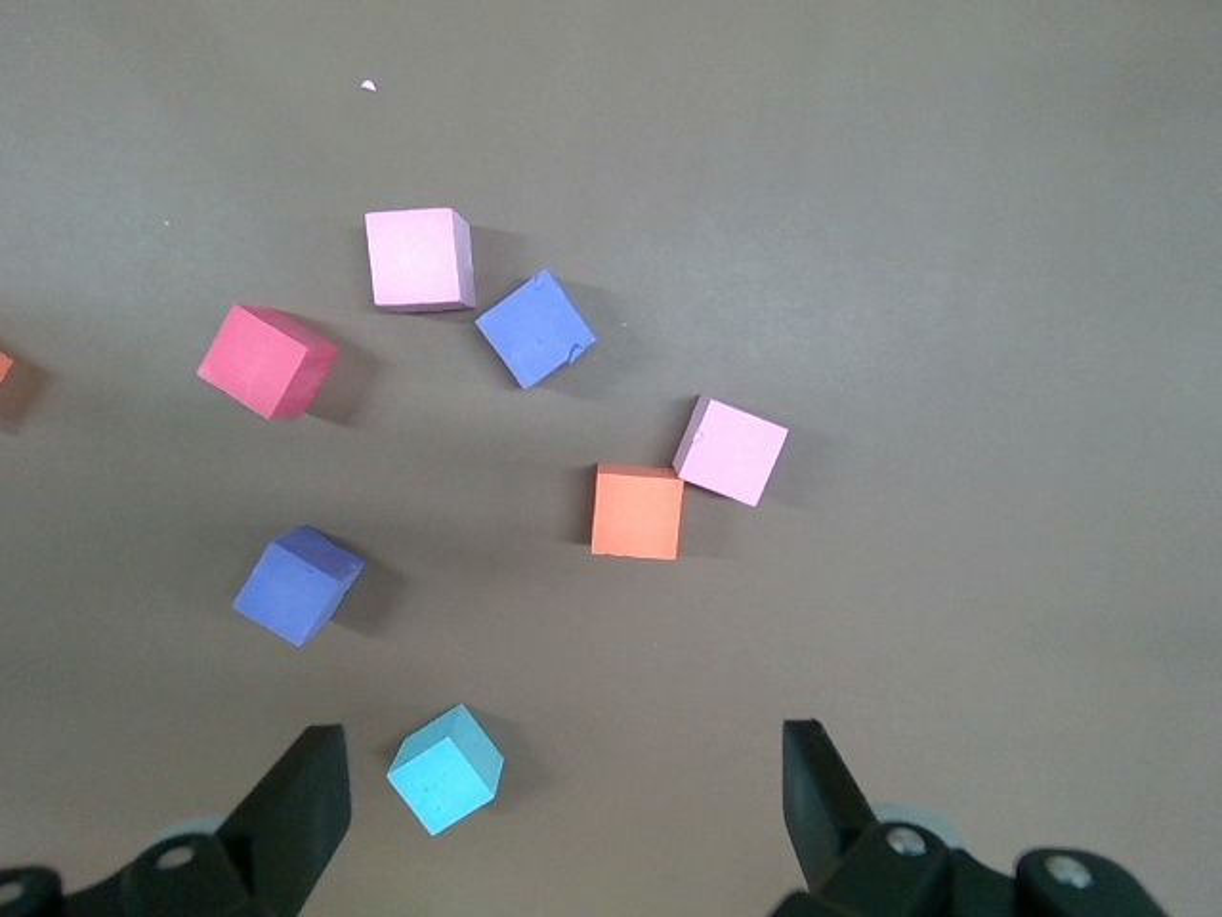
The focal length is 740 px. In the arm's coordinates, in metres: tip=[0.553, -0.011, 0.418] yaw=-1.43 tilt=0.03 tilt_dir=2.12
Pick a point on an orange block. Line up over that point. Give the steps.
Orange block: at (638, 501)
Spot straight below the gripper: (609, 480)
Error right in the image ≈ 0.021 m
Error up in the image ≈ -0.015 m
Image right, in the arm's axes = (cos(yaw), sin(yaw)) = (cos(-1.43), sin(-1.43)) = (0.140, -0.990)
Image up, in the arm's axes = (-sin(yaw), cos(yaw)) = (0.990, 0.140)
Move = error right × image right + error up × image up = 0.021 × (0.140, -0.990) + (-0.015) × (0.990, 0.140) = (-0.012, -0.023) m
Goal = tip + move = (0.553, -0.011) + (-0.012, -0.023) = (0.541, -0.034) m
Distance to move = √((-0.012)² + (-0.023)²) = 0.026 m
Lined up before moving (within 0.02 m)? 0.026 ≥ 0.02, so no
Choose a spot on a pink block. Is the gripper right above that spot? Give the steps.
Pink block: at (728, 453)
Spot straight below the gripper: (609, 480)
Error right in the image ≈ 0.084 m
Error up in the image ≈ 0.018 m
Image right, in the arm's axes = (cos(yaw), sin(yaw)) = (cos(-1.43), sin(-1.43)) = (0.140, -0.990)
Image up, in the arm's axes = (-sin(yaw), cos(yaw)) = (0.990, 0.140)
Move = error right × image right + error up × image up = 0.084 × (0.140, -0.990) + 0.018 × (0.990, 0.140) = (0.030, -0.081) m
Goal = tip + move = (0.553, -0.011) + (0.030, -0.081) = (0.583, -0.092) m
Distance to move = √(0.030² + (-0.081)²) = 0.086 m
Lined up (within 0.02 m)? 0.086 ≥ 0.02, so no
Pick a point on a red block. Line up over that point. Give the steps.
Red block: at (264, 358)
Spot straight below the gripper: (609, 480)
Error right in the image ≈ -0.239 m
Error up in the image ≈ 0.088 m
Image right, in the arm's axes = (cos(yaw), sin(yaw)) = (cos(-1.43), sin(-1.43)) = (0.140, -0.990)
Image up, in the arm's axes = (-sin(yaw), cos(yaw)) = (0.990, 0.140)
Move = error right × image right + error up × image up = -0.239 × (0.140, -0.990) + 0.088 × (0.990, 0.140) = (0.054, 0.249) m
Goal = tip + move = (0.553, -0.011) + (0.054, 0.249) = (0.607, 0.238) m
Distance to move = √(0.054² + 0.249²) = 0.255 m
Lined up before moving (within 0.02 m)? 0.255 ≥ 0.02, so no
